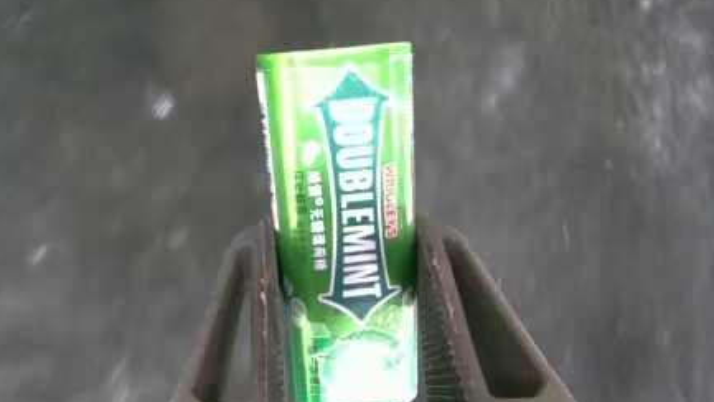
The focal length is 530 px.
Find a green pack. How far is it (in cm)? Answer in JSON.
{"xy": [337, 91], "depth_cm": 9.7}
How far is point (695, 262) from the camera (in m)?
0.259
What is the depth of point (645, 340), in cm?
24.9
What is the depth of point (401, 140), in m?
0.104
